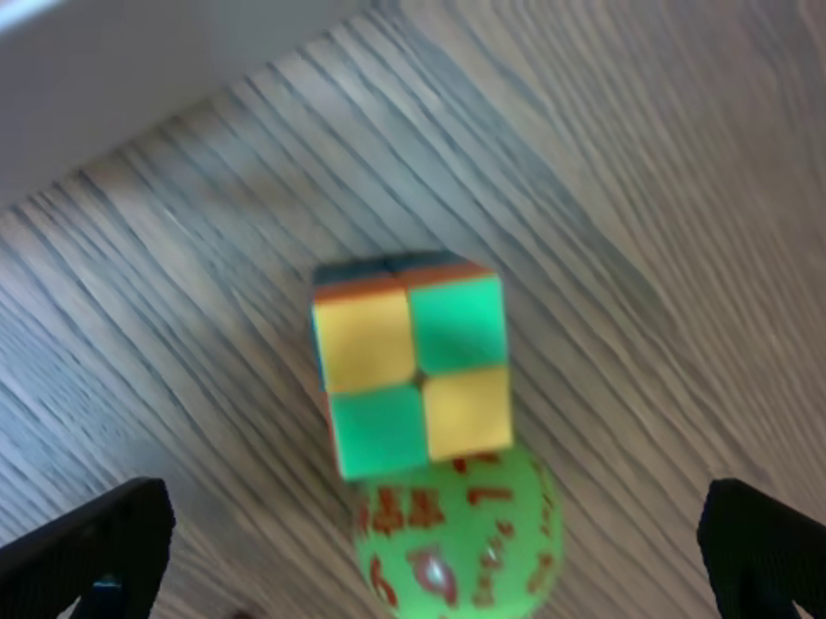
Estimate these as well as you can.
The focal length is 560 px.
| the green numbered ball at [460, 518] above/below tool axis (wrist cam) | down: 4.2 cm |
| fingertip-to-colourful puzzle cube at [406, 308] distance | 5.9 cm |
| fingertip-to-green numbered ball at [460, 518] lateral offset | right: 0.9 cm |
